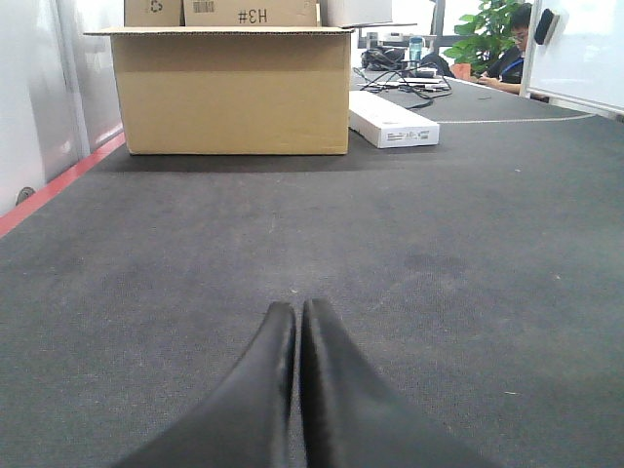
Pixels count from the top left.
Question: camera to the surface at <423, 103> distance pls
(Unit: centimeters) Format: JSON
Answer: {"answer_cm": 161.4}

Question: How far is the surface at <558, 358> from me, looking through this camera in centimeters? Format: JSON
Answer: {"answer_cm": 38.8}

Question: Estimate the camera's range to the surface at <600, 124>. (Unit: centimeters) Format: JSON
Answer: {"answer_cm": 126.0}

Question: Of the surface at <48, 335> and the surface at <539, 217>, which lies nearer to the camera? Format: JSON
Answer: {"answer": "surface at <48, 335>"}

Question: Can you tell how far the surface at <111, 327> is from the camera in centimeters? Format: JSON
Answer: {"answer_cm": 43.2}

